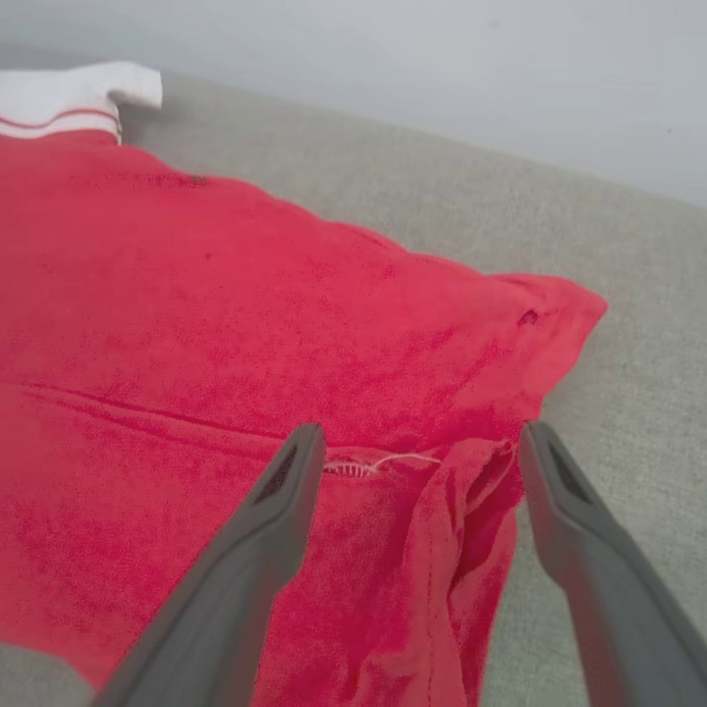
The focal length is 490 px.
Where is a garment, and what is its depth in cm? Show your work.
Location: (112, 317)
Opposite edges: (58, 654), (213, 177)
Span in the image = √((213 − 58)² + (654 − 177)²) = 502 px
Real span ≈ 21.6 cm
Depth = focal length × real span ÷ span in the image = 490 × 21.6 ÷ 502 = 21.1 cm
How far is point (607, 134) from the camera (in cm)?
42.5
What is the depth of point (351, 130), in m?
0.317
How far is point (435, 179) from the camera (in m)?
0.290
